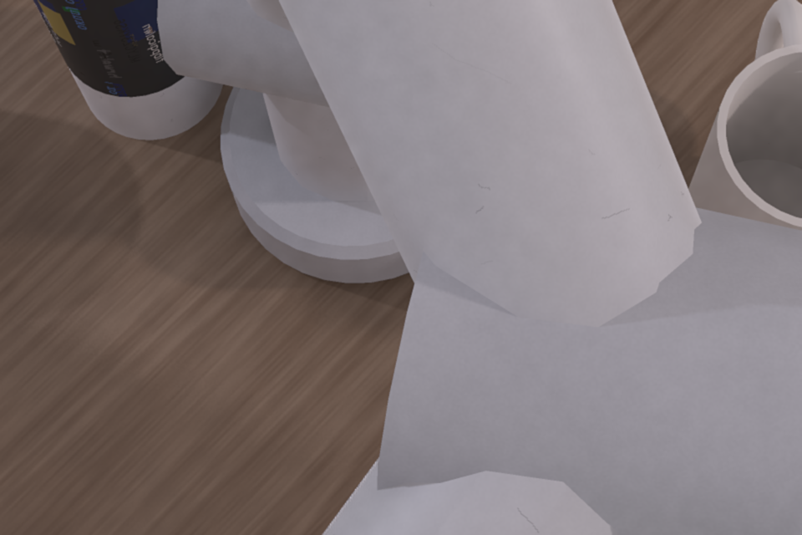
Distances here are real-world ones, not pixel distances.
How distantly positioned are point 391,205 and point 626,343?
5.4cm

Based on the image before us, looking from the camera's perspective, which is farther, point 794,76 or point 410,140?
point 794,76

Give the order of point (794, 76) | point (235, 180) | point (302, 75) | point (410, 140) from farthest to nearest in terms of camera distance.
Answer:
point (235, 180) → point (794, 76) → point (302, 75) → point (410, 140)

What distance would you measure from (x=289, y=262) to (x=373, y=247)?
4.2 centimetres

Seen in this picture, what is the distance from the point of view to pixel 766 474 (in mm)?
289

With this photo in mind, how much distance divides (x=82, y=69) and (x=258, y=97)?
68mm

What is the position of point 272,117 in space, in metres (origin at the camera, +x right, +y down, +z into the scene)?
(-0.046, -0.053, 0.532)

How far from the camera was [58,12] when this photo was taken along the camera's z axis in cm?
52.4

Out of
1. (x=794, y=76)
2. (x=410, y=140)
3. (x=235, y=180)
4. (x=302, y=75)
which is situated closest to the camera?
(x=410, y=140)

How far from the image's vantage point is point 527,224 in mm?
287

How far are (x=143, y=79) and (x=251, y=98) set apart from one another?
4.3 cm

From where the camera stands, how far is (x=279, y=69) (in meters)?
0.454

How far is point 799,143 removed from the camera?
583mm

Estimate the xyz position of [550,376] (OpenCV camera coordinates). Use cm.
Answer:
(2.9, 2.1, 29.3)

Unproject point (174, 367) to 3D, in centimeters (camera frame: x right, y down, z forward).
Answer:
(-8.9, 3.9, 58.5)

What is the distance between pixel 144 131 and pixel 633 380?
0.361m

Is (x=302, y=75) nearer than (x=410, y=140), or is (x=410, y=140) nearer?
(x=410, y=140)

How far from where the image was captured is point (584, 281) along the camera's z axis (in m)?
0.291

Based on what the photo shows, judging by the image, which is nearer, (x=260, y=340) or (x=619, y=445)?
(x=619, y=445)

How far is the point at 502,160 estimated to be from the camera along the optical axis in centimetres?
28.3

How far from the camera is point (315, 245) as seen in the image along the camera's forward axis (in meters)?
0.564

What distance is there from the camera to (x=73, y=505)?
568mm

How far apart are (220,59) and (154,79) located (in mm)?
121
